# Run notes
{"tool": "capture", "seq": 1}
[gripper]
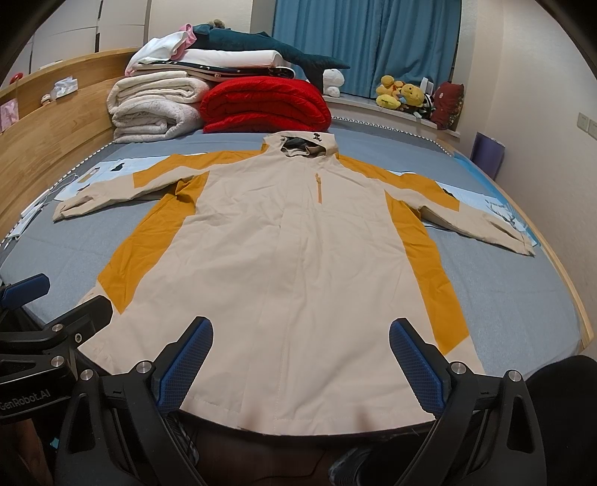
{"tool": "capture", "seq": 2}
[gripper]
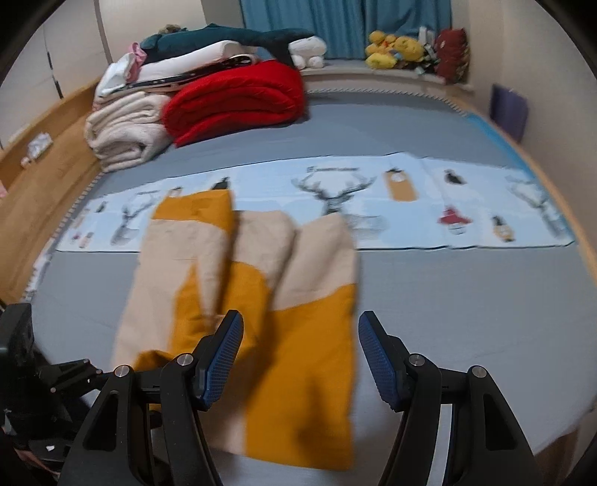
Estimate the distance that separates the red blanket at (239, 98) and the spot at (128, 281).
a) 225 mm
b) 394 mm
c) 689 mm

c

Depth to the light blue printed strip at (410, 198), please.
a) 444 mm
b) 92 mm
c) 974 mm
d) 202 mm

a

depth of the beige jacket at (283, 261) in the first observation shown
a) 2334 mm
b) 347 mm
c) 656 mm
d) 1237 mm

b

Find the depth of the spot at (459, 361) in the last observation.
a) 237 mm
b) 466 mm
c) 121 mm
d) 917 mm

a

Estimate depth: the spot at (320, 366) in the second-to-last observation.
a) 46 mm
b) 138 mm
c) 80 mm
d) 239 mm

d

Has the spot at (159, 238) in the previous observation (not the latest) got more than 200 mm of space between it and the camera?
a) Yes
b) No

a

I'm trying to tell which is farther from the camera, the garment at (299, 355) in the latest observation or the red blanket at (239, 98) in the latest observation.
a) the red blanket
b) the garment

a

